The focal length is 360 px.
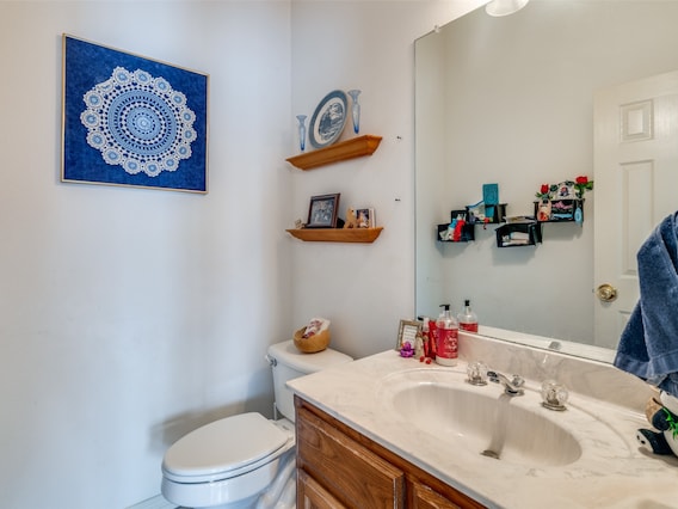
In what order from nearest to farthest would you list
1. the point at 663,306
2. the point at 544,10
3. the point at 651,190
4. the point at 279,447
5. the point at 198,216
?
the point at 663,306
the point at 651,190
the point at 544,10
the point at 279,447
the point at 198,216

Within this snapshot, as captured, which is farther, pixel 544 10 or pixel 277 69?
pixel 277 69

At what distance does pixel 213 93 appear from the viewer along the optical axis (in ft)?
5.52

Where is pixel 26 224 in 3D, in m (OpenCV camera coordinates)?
(-1.14, -0.11, 1.25)

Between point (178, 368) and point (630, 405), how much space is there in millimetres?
1600

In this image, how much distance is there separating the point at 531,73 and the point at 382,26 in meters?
0.64

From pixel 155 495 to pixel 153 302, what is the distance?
84 cm

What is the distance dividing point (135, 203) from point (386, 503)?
4.63 feet

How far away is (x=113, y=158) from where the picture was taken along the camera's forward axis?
140cm

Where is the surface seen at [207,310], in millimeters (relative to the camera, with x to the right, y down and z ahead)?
(-630, 265, 1668)

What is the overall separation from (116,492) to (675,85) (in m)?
2.25

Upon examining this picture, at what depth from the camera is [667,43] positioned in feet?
2.83

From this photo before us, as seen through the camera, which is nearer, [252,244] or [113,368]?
[113,368]

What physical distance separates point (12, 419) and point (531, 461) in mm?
1682

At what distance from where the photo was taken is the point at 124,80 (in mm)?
1423

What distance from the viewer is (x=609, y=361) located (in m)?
0.92

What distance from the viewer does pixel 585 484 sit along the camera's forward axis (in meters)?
0.60

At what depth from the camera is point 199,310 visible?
5.41ft

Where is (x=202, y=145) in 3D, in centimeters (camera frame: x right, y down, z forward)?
(-64, -51, 163)

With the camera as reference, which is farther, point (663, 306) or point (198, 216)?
point (198, 216)

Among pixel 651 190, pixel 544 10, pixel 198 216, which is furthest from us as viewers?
pixel 198 216

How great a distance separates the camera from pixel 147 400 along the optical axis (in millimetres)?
1512

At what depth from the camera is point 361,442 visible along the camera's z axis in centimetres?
80
